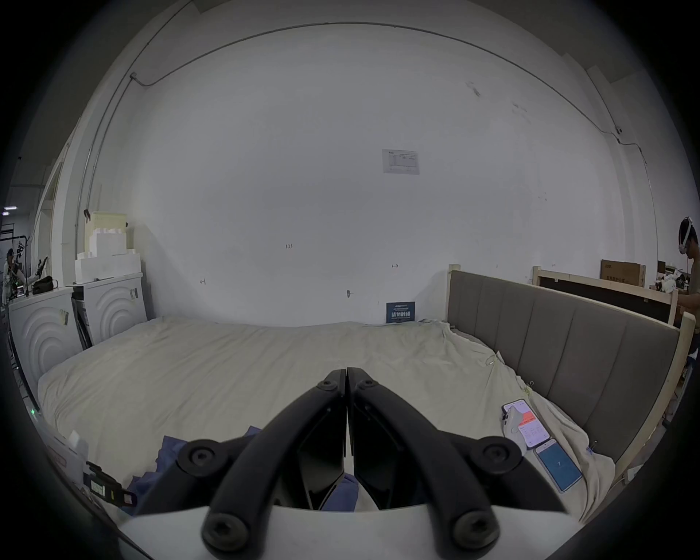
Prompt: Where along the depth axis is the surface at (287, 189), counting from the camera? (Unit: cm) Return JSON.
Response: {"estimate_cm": 111.4}

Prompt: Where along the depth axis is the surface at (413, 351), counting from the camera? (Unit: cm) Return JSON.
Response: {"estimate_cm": 77.9}

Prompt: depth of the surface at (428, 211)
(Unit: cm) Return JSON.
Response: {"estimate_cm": 114.4}

